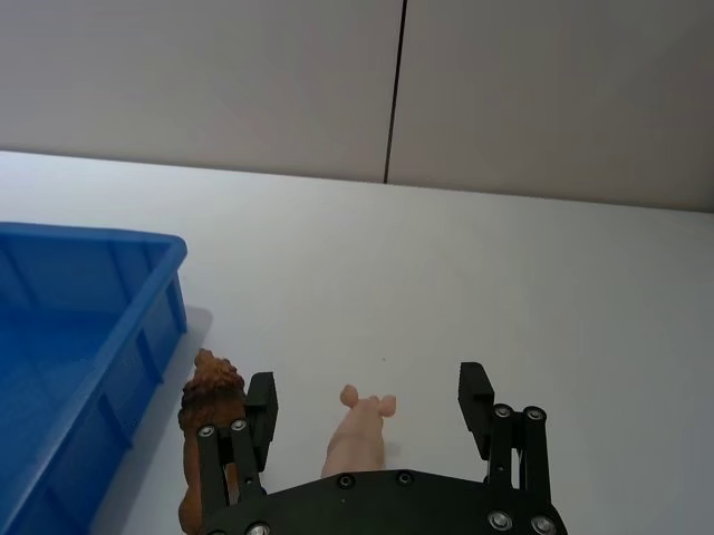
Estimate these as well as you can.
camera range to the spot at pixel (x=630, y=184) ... 0.517 m
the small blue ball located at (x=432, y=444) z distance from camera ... can't see any small blue ball
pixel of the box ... (x=79, y=237)
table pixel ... (x=537, y=289)
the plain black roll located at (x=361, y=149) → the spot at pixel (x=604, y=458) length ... no plain black roll in view
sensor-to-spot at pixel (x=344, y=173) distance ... 0.543 m
